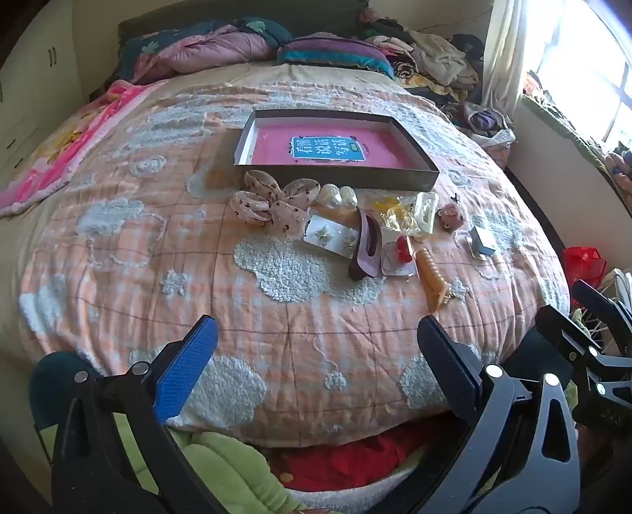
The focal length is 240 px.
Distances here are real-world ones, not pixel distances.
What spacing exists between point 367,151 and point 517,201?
1.159 ft

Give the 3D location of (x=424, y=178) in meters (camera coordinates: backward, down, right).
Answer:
(-0.332, -0.112, 0.164)

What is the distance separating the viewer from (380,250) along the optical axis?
10.52 inches

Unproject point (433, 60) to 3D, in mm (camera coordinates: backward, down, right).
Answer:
(-1157, -1344, 824)

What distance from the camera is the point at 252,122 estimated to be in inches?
16.68

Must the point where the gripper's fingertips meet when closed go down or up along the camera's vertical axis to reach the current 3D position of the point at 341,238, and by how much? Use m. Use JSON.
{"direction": "up", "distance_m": 0.050}

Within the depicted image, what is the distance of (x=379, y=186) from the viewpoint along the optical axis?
33.9 centimetres

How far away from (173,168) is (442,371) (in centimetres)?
43.9

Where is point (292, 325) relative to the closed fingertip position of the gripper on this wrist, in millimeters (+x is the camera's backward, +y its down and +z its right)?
(-91, 34, -22)

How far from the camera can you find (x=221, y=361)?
0.649 feet

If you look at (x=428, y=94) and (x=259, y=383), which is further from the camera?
(x=428, y=94)

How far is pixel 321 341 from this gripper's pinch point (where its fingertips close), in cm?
9.8

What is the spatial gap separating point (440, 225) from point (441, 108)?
156.2 cm

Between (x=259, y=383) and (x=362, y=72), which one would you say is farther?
(x=362, y=72)

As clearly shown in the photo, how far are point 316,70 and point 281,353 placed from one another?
116.0 cm

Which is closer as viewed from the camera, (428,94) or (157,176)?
(157,176)

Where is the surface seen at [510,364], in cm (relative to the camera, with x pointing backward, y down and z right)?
(-22.5, 15.4, 26.7)

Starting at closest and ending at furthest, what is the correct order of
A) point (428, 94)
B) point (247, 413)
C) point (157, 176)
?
point (247, 413) < point (157, 176) < point (428, 94)

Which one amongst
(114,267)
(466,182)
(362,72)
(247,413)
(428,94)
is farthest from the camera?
(428,94)

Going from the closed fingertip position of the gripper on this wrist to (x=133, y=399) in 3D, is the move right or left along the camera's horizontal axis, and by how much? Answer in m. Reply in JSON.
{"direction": "left", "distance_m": 0.054}

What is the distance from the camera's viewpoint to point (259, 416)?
191mm

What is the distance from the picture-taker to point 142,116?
0.518m

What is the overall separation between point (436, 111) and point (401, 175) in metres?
0.587

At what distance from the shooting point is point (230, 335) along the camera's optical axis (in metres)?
0.209

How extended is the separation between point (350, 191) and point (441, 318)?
7.35 inches

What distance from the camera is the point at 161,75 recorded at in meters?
0.847

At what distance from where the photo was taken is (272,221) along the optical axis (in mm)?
258
